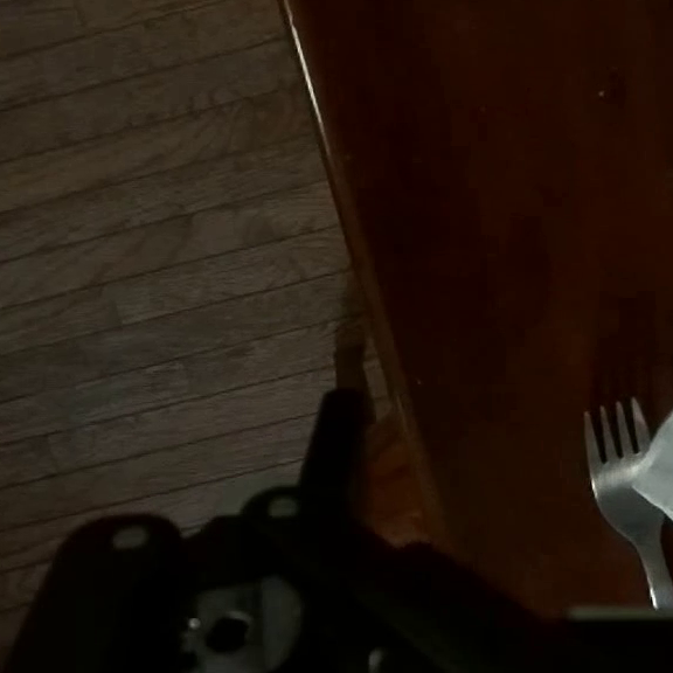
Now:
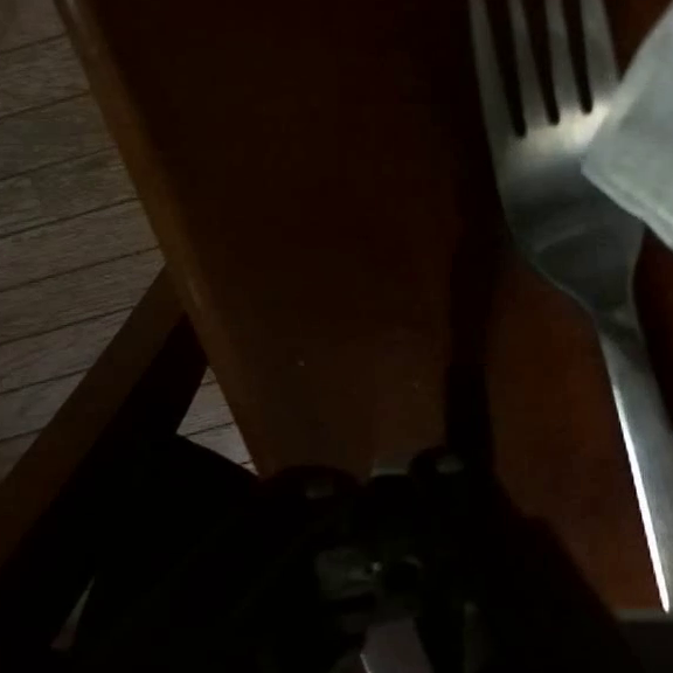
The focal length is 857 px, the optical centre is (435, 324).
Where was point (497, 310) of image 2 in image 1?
[593, 541]
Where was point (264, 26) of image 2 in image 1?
[488, 406]
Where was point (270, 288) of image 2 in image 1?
[478, 525]
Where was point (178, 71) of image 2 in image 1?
[446, 424]
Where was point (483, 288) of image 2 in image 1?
[586, 530]
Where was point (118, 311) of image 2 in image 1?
[241, 474]
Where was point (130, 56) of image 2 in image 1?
[426, 417]
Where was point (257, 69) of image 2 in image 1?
[483, 425]
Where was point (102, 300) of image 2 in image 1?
[229, 465]
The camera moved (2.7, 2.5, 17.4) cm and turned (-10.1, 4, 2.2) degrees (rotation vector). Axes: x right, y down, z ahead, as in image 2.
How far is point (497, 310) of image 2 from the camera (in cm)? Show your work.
Same point in image 1: (593, 541)
Lens distortion: small
Corrected for the turn = (593, 541) rotated by (10.1, -4, -2.2) degrees = (533, 379)
Disparity in y = 379 − 310 = 69 px
Pixels from centre = 379 − 324 = 55 px
Depth = (focal length × move down − pixels from centre × move ahead) / disparity = (857 × 2.5 − 55 × 17.4) / 69 = (2142.5 − 957) / 69 = 1185.5 / 69 = 17.2 cm
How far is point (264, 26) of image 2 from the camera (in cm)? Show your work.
Same point in image 1: (488, 406)
Lens distortion: small
Corrected for the turn = (488, 406) rotated by (10.1, -4, -2.2) degrees = (428, 254)
Disparity in y = 254 − 26 = 228 px
Pixels from centre = 254 − 324 = -70 px
Depth = (focal length × move down − pixels from centre × move ahead) / disparity = (857 × 2.5 − (-70) × 17.4) / 228 = (2142.5 − (-1218)) / 228 = 3360.5 / 228 = 14.7 cm
